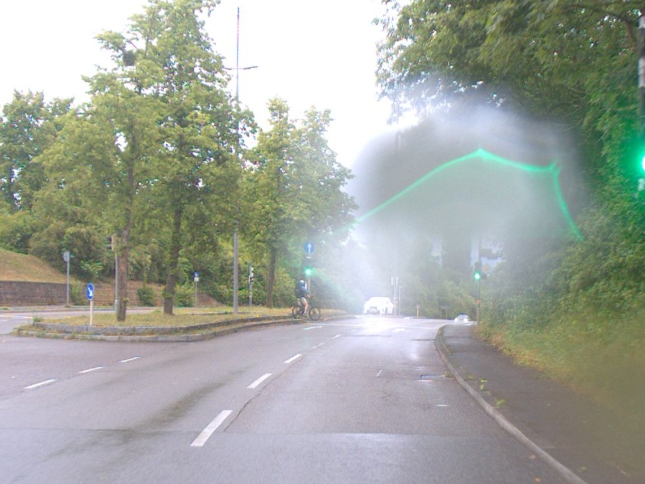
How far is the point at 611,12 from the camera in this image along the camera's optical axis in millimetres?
15256

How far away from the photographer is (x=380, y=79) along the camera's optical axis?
88.2 feet

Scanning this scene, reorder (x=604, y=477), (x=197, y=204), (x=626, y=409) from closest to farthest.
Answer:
(x=604, y=477) < (x=626, y=409) < (x=197, y=204)

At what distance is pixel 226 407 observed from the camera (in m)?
14.3

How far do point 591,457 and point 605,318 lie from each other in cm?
975

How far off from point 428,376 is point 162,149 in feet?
55.4

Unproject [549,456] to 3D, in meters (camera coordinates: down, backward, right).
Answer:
(1.87, -10.26, 2.07)

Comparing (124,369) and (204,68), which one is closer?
(124,369)

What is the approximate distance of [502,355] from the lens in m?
23.8

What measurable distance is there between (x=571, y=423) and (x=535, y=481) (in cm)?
273

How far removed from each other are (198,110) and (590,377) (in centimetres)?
2495

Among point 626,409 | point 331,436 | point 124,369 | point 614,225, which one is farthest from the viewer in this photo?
point 124,369

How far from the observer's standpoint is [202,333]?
3122 cm

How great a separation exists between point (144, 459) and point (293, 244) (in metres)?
51.1

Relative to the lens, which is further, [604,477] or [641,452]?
[641,452]

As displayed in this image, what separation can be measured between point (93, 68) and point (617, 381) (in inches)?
901

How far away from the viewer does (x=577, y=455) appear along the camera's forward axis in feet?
31.4

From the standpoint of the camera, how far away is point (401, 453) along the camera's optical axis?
1049 centimetres

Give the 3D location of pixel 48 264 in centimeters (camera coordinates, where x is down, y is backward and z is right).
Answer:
(134, -7015, -1703)

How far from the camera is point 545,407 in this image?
13.1 metres

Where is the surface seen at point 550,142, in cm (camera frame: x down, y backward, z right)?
(-211, -2509, 505)

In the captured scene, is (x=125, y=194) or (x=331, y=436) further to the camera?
(x=125, y=194)

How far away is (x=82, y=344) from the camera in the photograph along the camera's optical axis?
2681 centimetres
